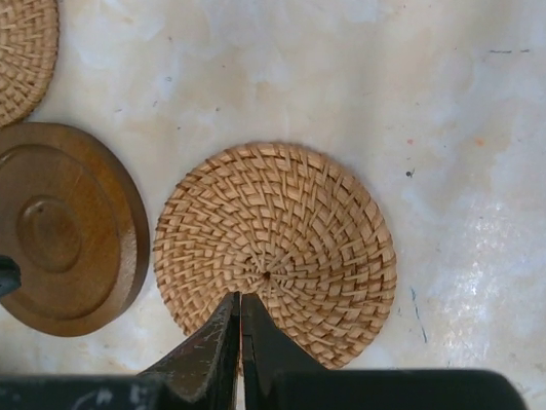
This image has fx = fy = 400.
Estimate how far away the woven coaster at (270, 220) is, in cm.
17.1
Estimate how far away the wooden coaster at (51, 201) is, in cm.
19.4
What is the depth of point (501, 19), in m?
0.13
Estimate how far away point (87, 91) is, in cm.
18.5
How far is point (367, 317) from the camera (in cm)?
16.4
